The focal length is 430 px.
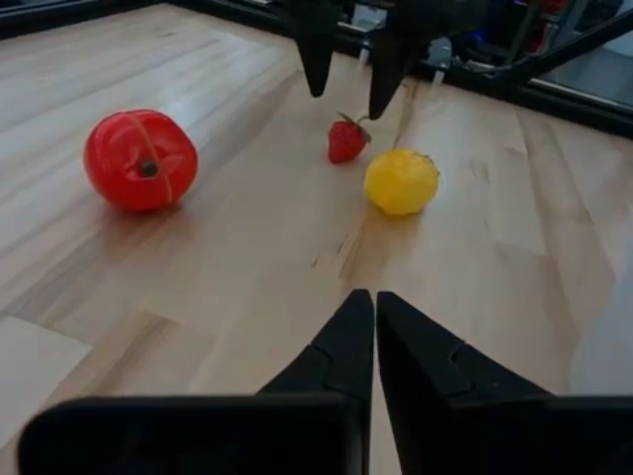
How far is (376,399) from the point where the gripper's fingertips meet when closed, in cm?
9.9

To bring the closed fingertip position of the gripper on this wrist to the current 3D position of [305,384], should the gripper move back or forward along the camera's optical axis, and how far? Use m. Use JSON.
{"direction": "back", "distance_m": 0.048}

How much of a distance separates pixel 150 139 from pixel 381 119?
0.270 m

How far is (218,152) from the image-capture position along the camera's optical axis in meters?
0.333

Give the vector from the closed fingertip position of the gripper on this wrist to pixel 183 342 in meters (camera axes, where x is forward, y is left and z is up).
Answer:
(0.088, 0.075, -0.028)

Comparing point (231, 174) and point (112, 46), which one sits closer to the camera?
point (231, 174)

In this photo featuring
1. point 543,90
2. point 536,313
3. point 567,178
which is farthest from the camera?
point 543,90

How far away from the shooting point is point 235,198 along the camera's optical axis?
29.0cm

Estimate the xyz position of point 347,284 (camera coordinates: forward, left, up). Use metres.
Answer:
(0.245, -0.018, -0.027)

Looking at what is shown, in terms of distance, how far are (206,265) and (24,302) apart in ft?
0.273

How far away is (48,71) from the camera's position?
38.8cm

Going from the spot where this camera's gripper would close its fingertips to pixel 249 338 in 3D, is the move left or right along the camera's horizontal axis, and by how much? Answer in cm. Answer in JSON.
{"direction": "left", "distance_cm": 4.7}

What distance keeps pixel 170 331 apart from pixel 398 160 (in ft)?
0.581

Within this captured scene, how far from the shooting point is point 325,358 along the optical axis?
0.229ft

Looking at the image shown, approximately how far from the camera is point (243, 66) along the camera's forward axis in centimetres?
48.8

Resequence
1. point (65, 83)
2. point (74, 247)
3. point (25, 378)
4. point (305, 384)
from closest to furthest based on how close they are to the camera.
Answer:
point (305, 384), point (25, 378), point (74, 247), point (65, 83)

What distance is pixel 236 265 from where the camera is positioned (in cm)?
24.1

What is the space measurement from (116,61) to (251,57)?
0.152 m

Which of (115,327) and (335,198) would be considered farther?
(335,198)

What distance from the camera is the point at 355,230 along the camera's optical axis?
28.7 centimetres

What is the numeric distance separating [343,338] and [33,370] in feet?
0.515

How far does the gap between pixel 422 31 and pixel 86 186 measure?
22.8 cm

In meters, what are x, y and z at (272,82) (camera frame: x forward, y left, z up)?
(0.469, 0.048, 0.169)

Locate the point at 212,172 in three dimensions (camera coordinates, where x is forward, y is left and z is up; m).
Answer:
(0.310, 0.074, 0.047)

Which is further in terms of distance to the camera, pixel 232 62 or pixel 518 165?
pixel 232 62

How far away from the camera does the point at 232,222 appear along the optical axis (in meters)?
0.270

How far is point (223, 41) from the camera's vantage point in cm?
54.6
